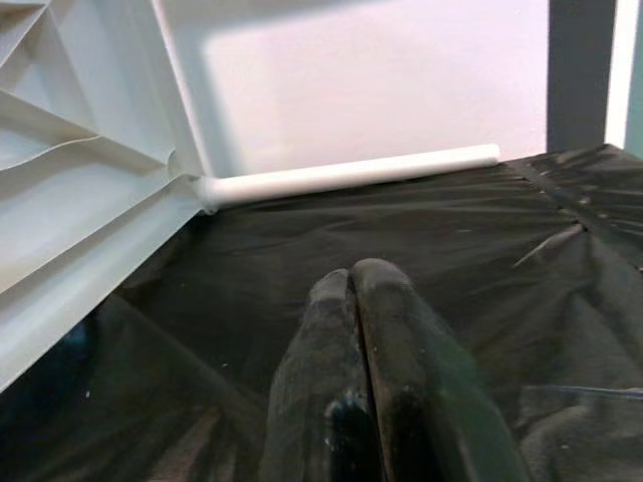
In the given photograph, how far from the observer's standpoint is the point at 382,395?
0.215 feet

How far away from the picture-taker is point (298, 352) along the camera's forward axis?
66 millimetres

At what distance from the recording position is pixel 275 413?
6.1cm

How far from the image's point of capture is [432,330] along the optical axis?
0.208 ft

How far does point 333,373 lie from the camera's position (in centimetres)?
6.2

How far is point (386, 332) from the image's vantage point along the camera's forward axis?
0.07 meters

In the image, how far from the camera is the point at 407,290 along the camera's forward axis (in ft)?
0.24
